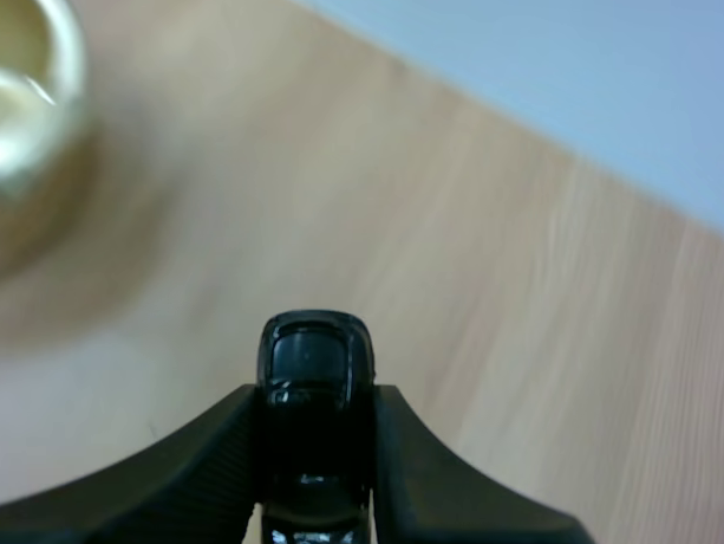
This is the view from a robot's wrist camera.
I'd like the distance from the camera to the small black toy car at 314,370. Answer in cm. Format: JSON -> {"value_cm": 10.7}
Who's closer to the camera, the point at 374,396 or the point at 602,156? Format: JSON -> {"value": "point at 374,396"}
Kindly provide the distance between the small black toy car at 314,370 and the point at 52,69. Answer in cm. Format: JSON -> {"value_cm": 16.4}
